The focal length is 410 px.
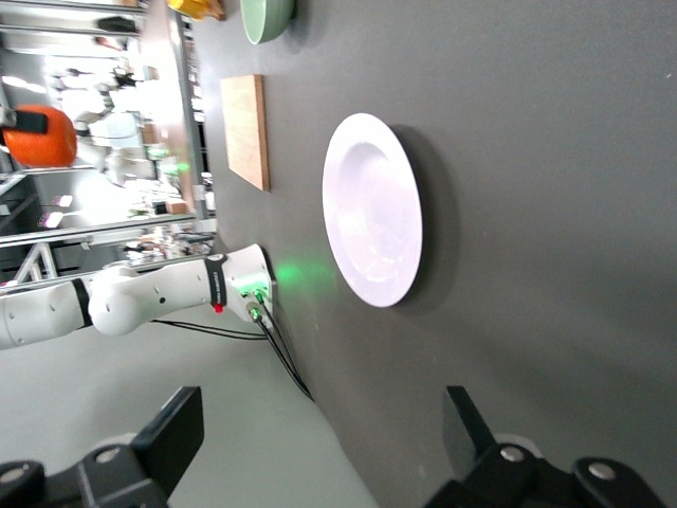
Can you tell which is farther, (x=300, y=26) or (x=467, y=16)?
(x=300, y=26)

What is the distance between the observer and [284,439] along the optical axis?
78.3 centimetres

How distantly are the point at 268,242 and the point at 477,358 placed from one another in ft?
2.209

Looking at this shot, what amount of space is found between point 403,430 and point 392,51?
46.1cm

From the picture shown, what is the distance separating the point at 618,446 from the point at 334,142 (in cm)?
40.8

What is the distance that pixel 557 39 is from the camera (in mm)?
268

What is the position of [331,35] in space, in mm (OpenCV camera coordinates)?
(-13, -291, 538)

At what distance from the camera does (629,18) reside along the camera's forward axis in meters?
0.229

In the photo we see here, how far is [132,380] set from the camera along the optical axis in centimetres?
95.4

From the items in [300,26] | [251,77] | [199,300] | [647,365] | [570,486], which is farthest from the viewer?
[199,300]

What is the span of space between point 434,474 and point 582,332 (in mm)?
300

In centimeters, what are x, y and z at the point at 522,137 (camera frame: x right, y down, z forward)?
(13.5, -8.9, 30.5)

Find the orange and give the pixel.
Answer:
[39, 139]

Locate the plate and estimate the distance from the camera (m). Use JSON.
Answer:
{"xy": [371, 210], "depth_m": 0.499}

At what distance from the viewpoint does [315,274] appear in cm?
73.7

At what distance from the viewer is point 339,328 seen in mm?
683

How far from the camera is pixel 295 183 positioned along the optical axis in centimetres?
74.9

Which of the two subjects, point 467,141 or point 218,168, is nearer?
point 467,141

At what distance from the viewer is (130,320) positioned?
83.3 cm
